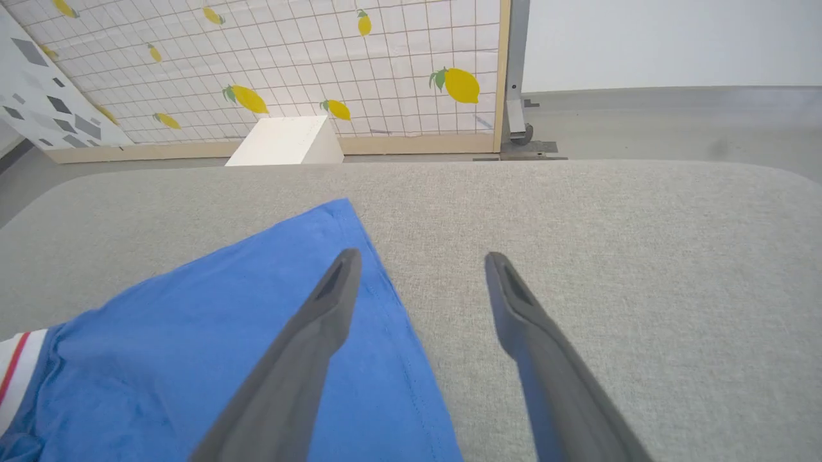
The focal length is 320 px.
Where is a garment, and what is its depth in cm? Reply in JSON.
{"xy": [146, 363], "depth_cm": 24.4}
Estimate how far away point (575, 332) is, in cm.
21.6
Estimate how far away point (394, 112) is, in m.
0.851
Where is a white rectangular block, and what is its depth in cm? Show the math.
Position in the image: (286, 140)
Edges: (243, 141), (336, 139)
Span in pixels = sqrt((336 - 243)^2 + (141 - 139)^2) = 93 px
Real span: about 25.6 cm
Distance from the camera = focal length * real span / span in pixels = 320 * 25.6 / 93 = 88.1 cm
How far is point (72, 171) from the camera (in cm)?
123.5
